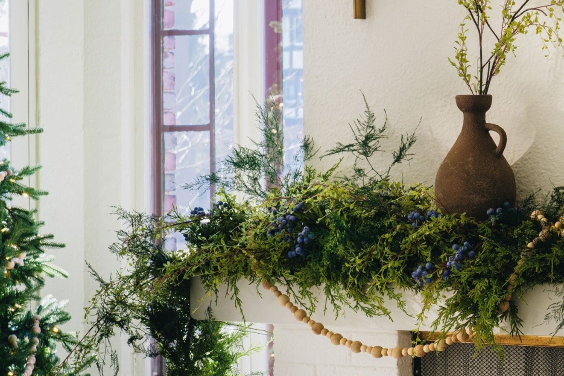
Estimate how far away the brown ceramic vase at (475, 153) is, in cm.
265.4
